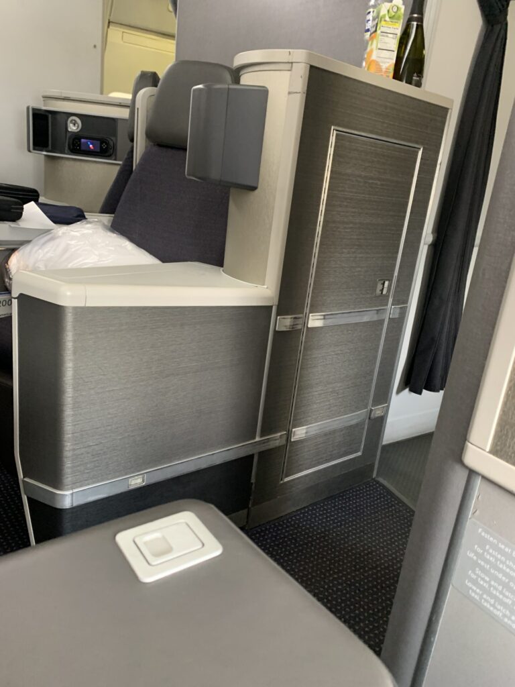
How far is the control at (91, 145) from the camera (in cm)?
210.7
